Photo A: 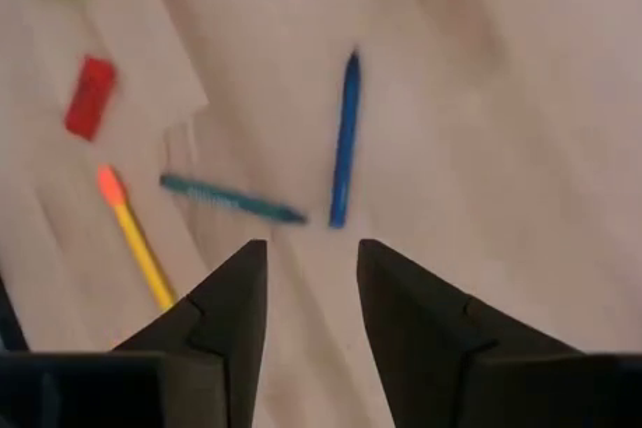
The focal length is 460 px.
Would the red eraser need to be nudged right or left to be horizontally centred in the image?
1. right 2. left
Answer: 1
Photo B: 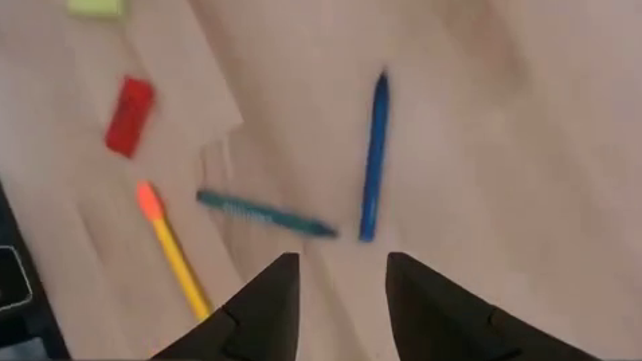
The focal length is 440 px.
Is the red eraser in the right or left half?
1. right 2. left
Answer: 2
